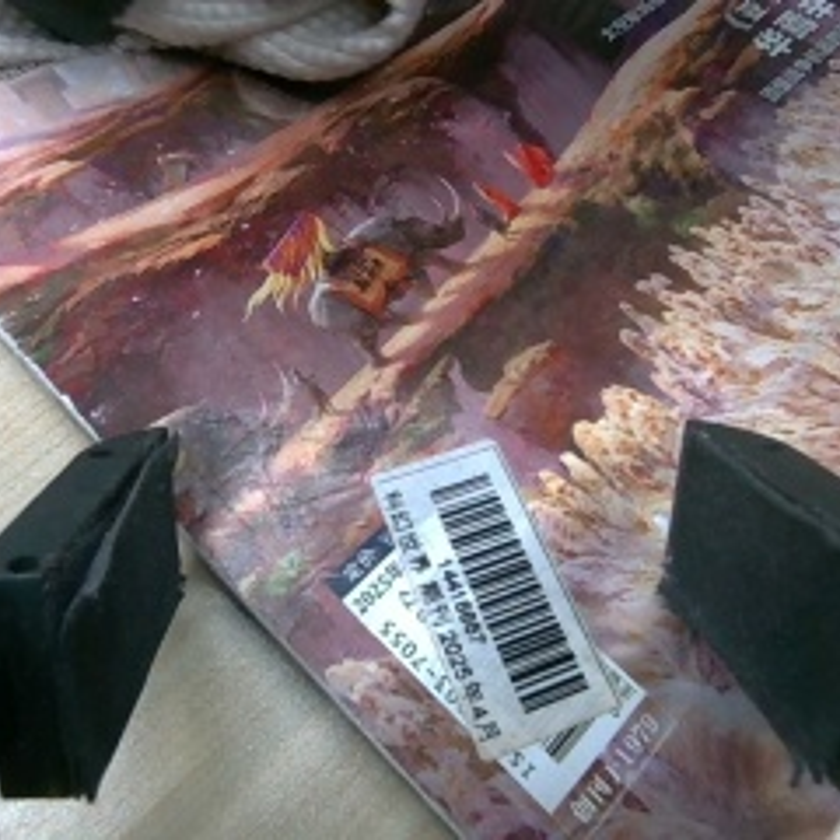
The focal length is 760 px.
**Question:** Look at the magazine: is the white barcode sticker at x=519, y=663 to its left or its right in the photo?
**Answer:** left

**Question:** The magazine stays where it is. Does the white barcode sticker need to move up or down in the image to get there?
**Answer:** up

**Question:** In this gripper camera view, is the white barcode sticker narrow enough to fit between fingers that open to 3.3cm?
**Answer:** yes

